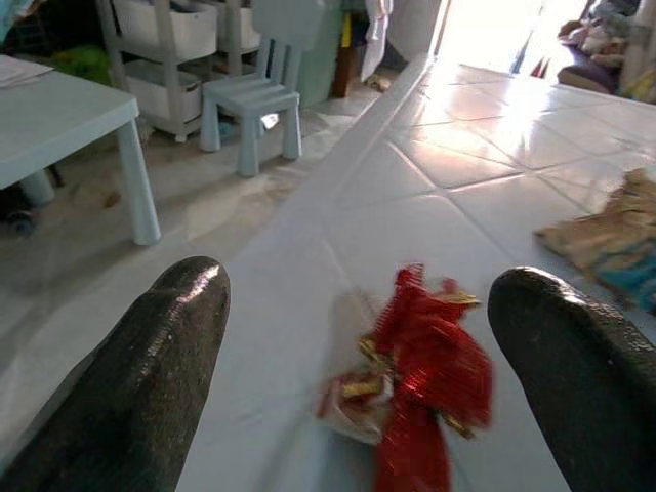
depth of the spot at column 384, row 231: 263 millimetres
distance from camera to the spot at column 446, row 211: 292 millimetres
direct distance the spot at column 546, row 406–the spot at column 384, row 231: 187 millimetres
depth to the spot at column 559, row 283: 88 millimetres
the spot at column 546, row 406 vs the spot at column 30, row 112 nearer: the spot at column 546, row 406
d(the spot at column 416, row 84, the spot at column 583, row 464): 527 millimetres
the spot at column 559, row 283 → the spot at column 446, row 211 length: 209 millimetres
